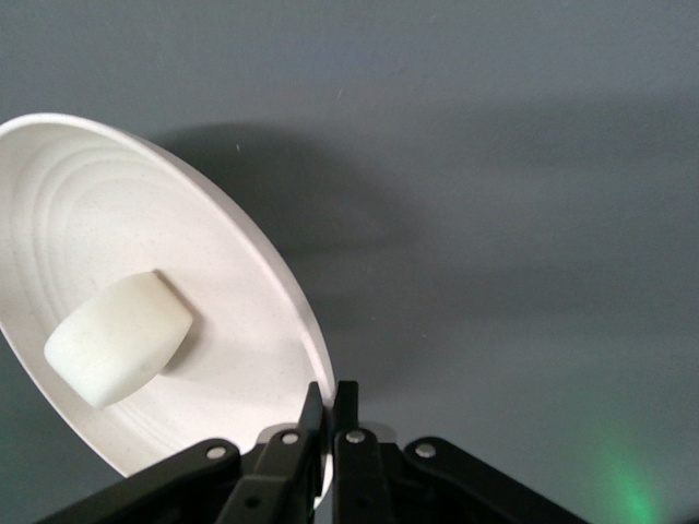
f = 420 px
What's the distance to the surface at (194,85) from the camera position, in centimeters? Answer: 20.6 centimeters
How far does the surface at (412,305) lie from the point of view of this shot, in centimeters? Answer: 27.3 centimeters
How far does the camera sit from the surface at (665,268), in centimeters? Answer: 25.9 centimeters
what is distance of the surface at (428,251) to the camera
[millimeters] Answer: 253 millimeters
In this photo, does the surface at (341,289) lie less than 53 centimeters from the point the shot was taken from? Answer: yes
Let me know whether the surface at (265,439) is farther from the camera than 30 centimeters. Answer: no
